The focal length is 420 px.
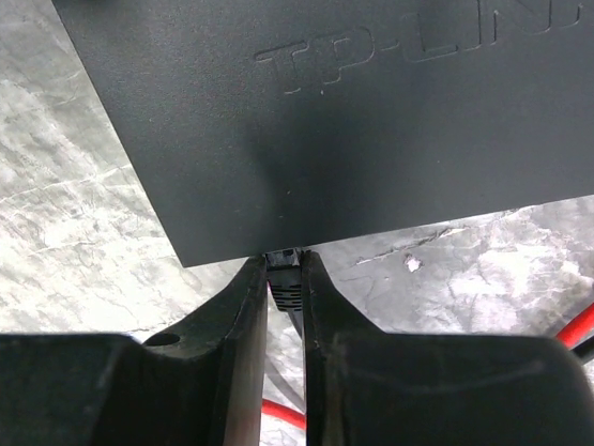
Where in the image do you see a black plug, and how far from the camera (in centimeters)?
(286, 280), 13.4 centimeters

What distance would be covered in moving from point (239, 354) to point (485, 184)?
75mm

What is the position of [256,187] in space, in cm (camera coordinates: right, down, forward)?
(-1.1, -0.9, 11.2)

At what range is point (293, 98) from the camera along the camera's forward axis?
98 millimetres

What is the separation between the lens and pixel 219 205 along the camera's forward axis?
11.7 centimetres

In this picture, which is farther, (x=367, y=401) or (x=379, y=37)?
(x=379, y=37)

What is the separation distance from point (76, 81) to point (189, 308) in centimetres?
9.4

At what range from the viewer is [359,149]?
105 millimetres

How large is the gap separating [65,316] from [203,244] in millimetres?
96

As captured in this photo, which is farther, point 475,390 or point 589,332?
point 589,332

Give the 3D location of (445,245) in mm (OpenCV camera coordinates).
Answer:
(53, 8, 149)

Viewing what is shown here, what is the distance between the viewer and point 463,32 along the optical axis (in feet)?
0.289

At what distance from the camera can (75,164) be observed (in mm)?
140

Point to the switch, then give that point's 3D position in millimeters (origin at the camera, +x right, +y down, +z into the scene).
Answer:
(356, 94), at (14, -30, 97)

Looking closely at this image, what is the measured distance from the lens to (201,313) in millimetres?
90

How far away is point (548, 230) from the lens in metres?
0.143

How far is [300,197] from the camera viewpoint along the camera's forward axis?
0.373ft

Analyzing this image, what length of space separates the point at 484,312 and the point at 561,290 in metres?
0.029

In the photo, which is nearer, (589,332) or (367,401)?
(367,401)
